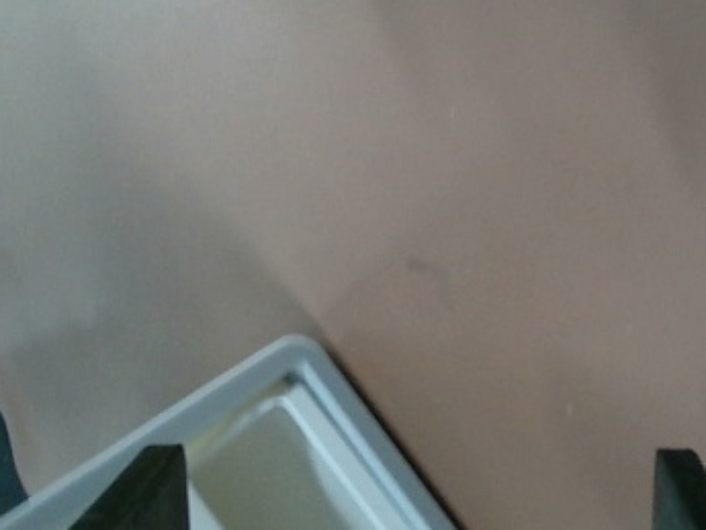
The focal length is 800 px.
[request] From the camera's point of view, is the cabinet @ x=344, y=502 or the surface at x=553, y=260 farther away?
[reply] the cabinet @ x=344, y=502
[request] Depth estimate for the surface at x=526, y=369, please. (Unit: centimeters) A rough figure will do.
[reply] about 30 cm
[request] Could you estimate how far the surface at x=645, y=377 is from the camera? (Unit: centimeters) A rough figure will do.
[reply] about 26 cm
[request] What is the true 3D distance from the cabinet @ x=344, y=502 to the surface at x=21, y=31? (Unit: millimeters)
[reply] about 305 mm
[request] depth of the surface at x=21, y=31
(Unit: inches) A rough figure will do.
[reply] about 18 in
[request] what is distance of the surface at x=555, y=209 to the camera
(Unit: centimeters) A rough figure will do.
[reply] about 26 cm
